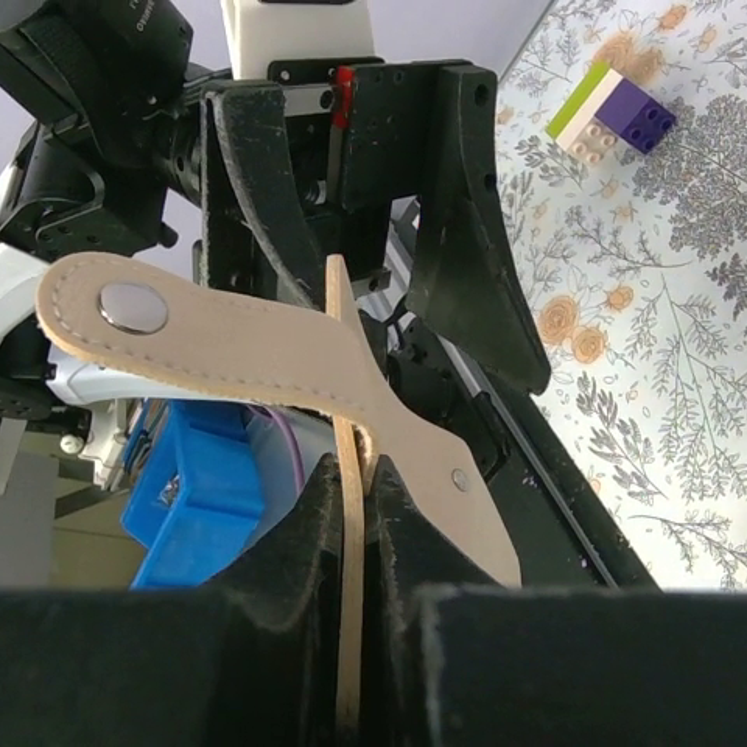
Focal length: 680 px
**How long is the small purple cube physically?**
47 millimetres

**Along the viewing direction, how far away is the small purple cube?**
466 millimetres

